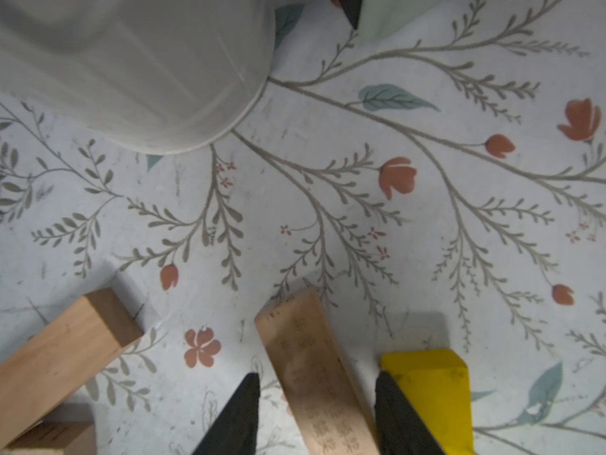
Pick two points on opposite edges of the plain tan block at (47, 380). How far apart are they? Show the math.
Real span ≈ 2.5 cm
Edges: (20, 348), (64, 400)
Span in the image = sqrt((64 - 20)^2 + (400 - 348)^2) = 68 px
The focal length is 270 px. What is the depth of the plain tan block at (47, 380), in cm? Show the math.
Depth = focal length * real span / span in the image = 270 * 2.5 / 68 = 9.9 cm
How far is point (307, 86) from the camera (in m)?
0.106
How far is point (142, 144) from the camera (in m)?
0.100
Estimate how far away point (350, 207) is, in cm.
10.7
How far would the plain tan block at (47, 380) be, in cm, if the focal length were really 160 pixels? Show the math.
Depth = focal length * real span / span in the image = 160 * 2.5 / 68 = 5.9 cm
